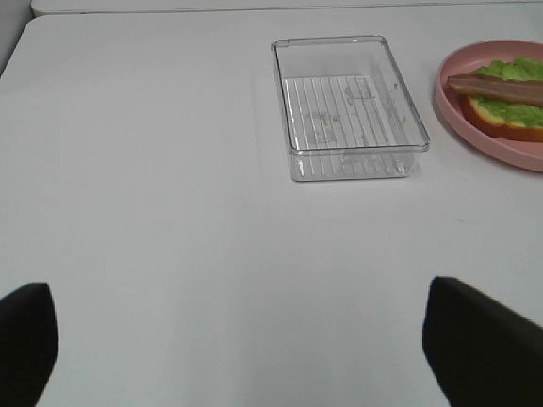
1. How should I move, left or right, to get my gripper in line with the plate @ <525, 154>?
right
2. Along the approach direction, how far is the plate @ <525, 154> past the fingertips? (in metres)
0.335
